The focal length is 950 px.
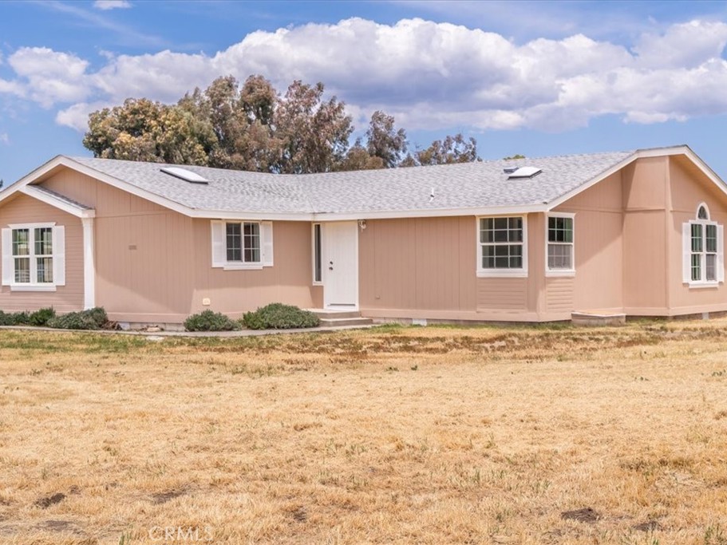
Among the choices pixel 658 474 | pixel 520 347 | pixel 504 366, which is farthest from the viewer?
pixel 520 347

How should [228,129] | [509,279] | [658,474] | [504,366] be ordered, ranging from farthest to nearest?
[228,129] → [509,279] → [504,366] → [658,474]

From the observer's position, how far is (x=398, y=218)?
23444mm

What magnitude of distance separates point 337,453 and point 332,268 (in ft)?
52.3

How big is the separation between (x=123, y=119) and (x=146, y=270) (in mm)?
33091

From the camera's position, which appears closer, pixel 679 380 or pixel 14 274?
pixel 679 380

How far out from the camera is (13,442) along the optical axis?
9.71m

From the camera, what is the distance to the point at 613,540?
6.27 m

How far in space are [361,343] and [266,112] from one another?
3916 cm

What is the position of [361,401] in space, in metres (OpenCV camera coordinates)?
(-0.03, 1.55, 11.38)

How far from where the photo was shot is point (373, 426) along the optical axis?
991 centimetres

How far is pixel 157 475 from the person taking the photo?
8.21 metres

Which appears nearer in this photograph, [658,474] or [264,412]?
[658,474]

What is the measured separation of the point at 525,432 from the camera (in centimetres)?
954

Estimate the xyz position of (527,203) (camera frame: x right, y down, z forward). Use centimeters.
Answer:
(369, -155, 2143)

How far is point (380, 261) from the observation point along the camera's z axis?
23910 millimetres

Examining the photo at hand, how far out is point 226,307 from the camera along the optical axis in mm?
22587

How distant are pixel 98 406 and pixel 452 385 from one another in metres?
4.50

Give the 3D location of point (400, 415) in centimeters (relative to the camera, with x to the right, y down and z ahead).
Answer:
(41, 158, 1049)

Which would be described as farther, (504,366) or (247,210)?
(247,210)

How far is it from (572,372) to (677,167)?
42.2 ft

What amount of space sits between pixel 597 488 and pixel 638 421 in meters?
2.47

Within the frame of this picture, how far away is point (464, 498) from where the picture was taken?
289 inches
